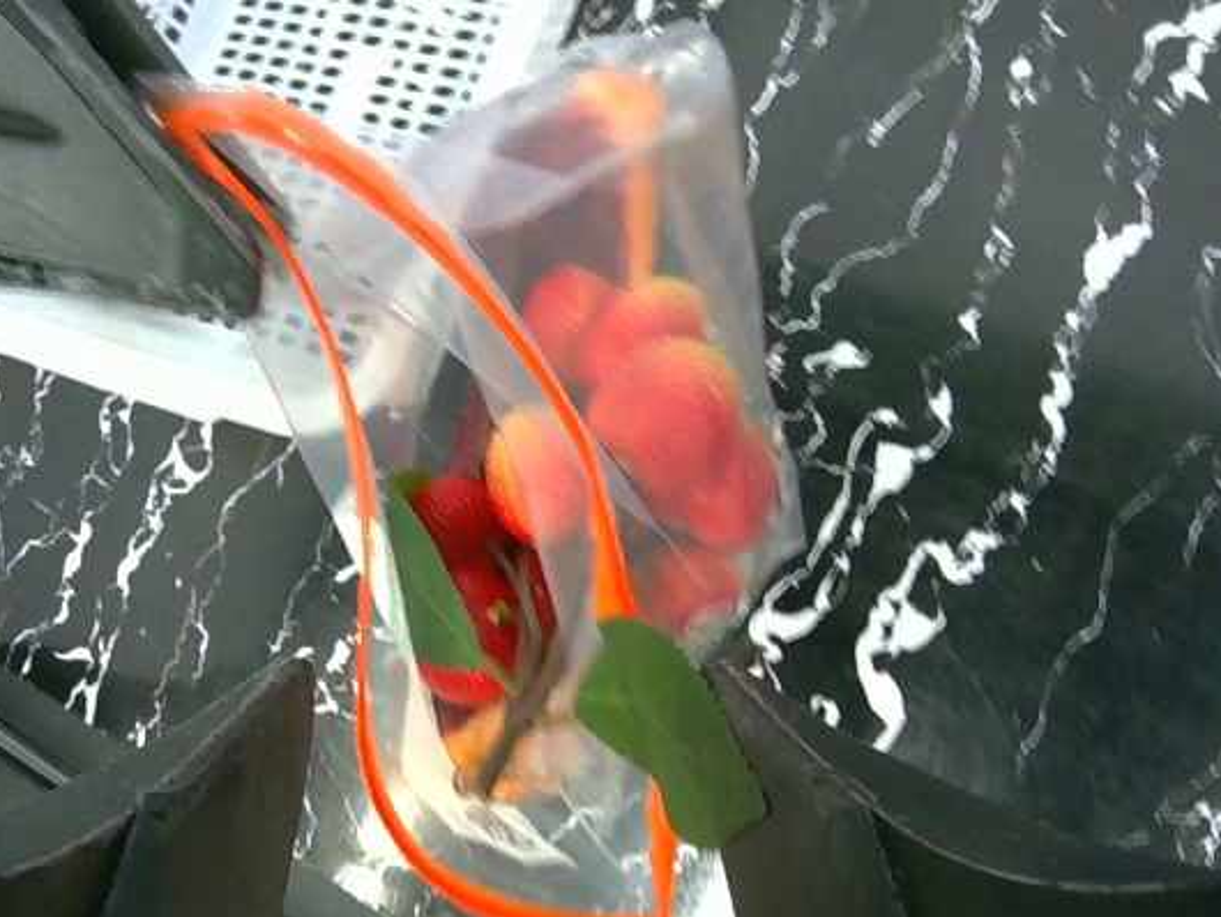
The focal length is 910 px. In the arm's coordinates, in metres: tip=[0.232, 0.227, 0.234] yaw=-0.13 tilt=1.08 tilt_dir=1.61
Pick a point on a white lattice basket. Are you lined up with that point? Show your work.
White lattice basket: at (383, 70)
Spot straight below the gripper: (679, 708)
Error right in the image ≈ -0.125 m
Error up in the image ≈ 0.302 m
Image right, in the arm's axes = (cos(yaw), sin(yaw)) = (cos(-0.13), sin(-0.13)) = (0.992, -0.130)
Image up, in the arm's axes = (-sin(yaw), cos(yaw)) = (0.130, 0.992)
Move = error right × image right + error up × image up = -0.125 × (0.992, -0.130) + 0.302 × (0.130, 0.992) = (-0.085, 0.316) m
Goal = tip + move = (0.232, 0.227) + (-0.085, 0.316) = (0.147, 0.543) m
Length of the move = √((-0.085)² + 0.316²) = 0.327 m
Lined up (within 0.02 m)? 0.327 ≥ 0.02, so no
